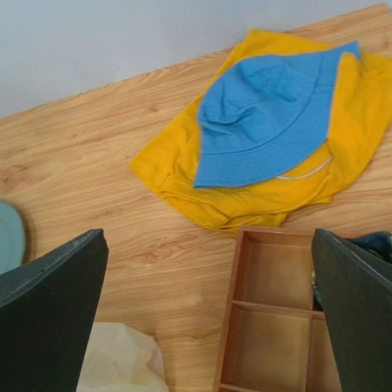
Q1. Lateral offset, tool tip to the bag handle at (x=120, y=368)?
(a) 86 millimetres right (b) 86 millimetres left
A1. (b)

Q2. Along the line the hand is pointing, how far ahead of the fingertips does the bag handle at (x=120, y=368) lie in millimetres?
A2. 20 millimetres

